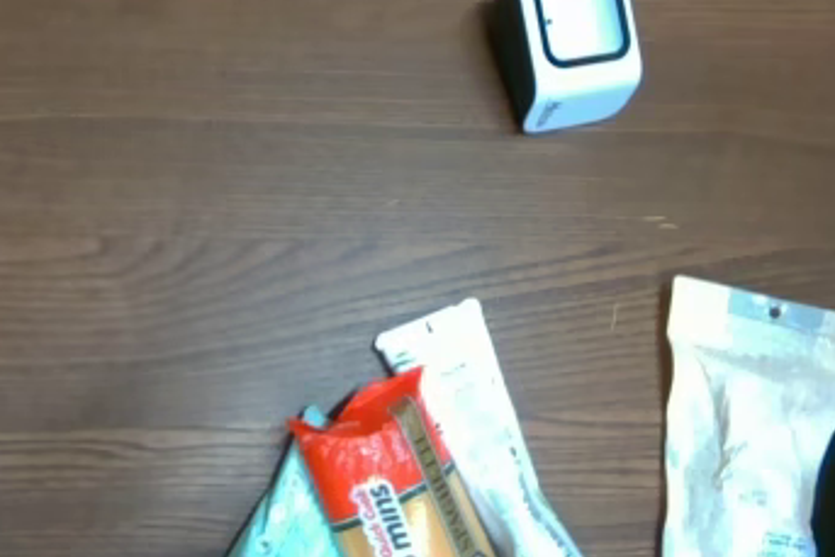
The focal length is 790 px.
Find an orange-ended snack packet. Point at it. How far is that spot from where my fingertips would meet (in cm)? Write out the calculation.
Where the fingertips would meet: pixel (379, 469), depth ≈ 9.5 cm
Orange-ended snack packet: pixel (378, 463), depth ≈ 46.1 cm
Forward = object depth - fingertip depth = 46.1 - 9.5 = 36.6 cm
Right of the fingertips ≈ -0.4 cm
Down from the fingertips ≈ 12.6 cm
Straight-line distance = sqrt(forward^2 + right^2 + down^2) = sqrt(36.6^2 + (-0.4)^2 + 12.6^2) = 38.7 cm
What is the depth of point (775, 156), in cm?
66.1
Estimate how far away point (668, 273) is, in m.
0.60
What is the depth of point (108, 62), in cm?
57.2
